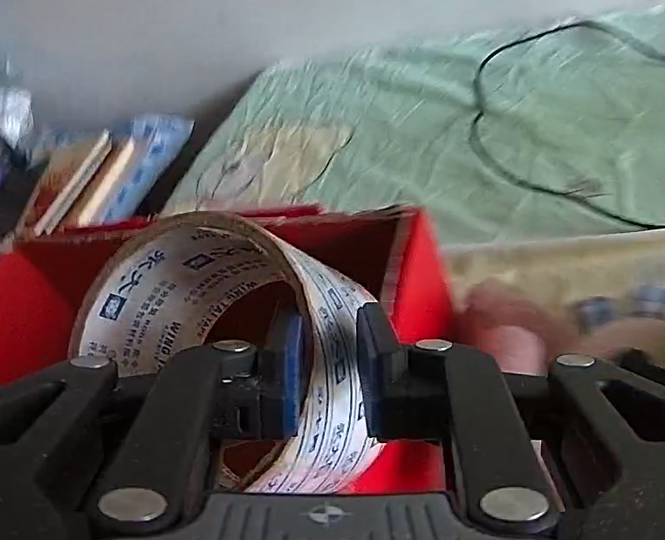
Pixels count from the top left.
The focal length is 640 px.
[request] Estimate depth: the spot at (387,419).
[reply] around 10 cm
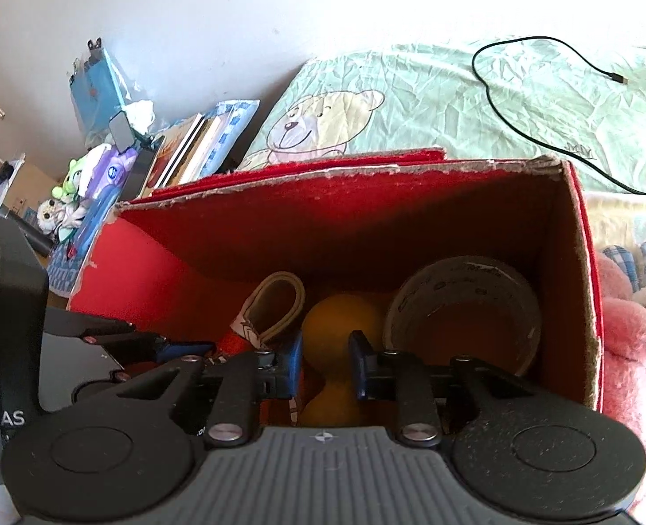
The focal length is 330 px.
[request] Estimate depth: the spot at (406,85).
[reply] around 33 cm
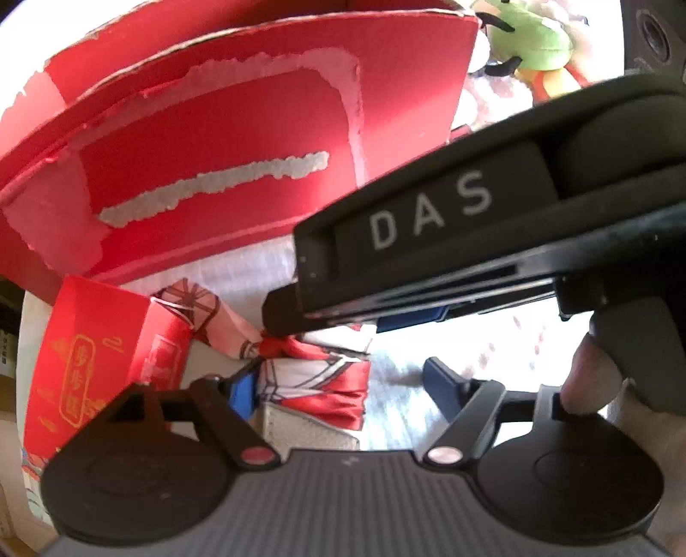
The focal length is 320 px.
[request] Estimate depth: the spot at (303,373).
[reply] around 12 cm
